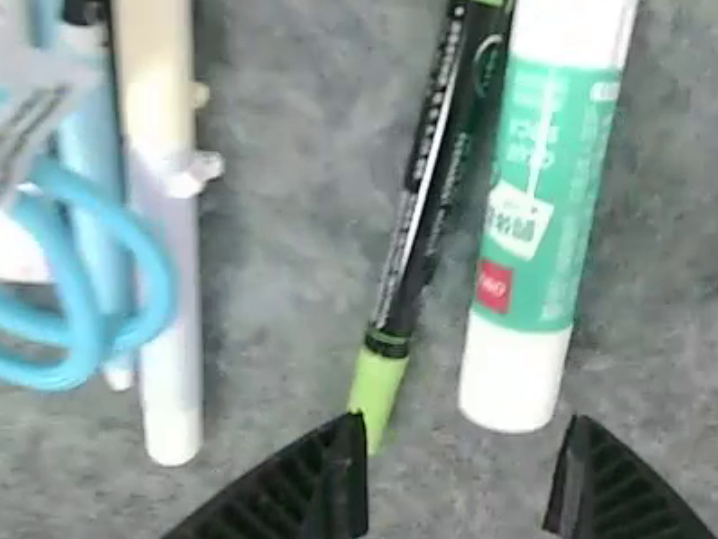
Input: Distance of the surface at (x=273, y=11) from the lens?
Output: That's 15.5 cm.
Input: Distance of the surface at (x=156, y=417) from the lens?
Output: That's 17.8 cm.
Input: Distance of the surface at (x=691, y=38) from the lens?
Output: That's 14.7 cm.
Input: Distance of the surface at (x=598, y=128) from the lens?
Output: That's 14.2 cm.
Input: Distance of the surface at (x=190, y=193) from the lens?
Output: That's 16.3 cm.
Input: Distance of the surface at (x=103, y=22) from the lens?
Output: That's 15.5 cm.
